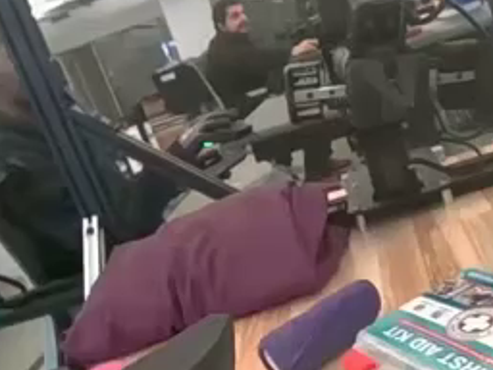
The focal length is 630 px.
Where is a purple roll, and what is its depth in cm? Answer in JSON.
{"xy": [314, 338], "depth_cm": 47.6}
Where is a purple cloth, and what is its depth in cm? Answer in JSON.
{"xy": [247, 255], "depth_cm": 63.5}
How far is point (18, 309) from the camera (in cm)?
86.6
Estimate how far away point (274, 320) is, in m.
0.597
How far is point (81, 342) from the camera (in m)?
0.628
